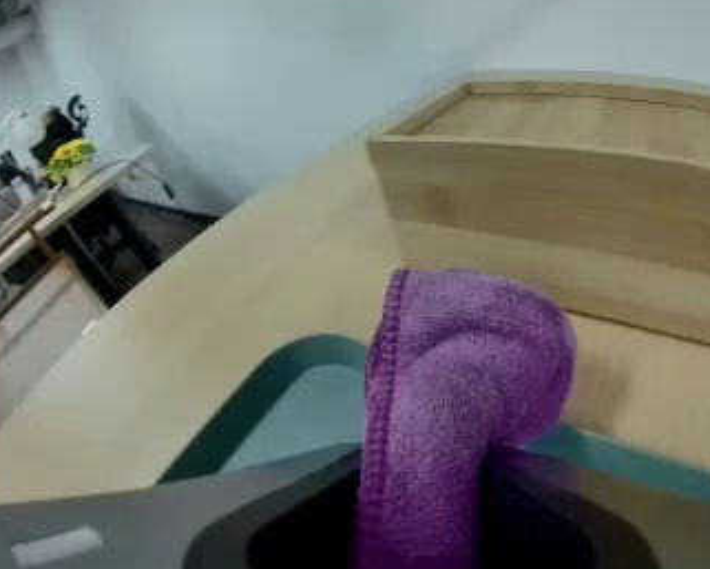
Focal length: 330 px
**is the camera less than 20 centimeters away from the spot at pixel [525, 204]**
Yes

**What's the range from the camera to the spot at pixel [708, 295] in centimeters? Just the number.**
7.4

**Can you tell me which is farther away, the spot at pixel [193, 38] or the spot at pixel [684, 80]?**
spot at pixel [193, 38]

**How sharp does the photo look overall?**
It is rather soft and slightly blurry, with little fine detail in the background.

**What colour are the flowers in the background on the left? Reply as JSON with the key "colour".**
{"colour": "yellow"}

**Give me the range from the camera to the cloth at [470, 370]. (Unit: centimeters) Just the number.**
8.9

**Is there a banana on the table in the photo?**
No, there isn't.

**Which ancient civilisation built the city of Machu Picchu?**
Machu Picchu was built by the Inca in the 15th century.

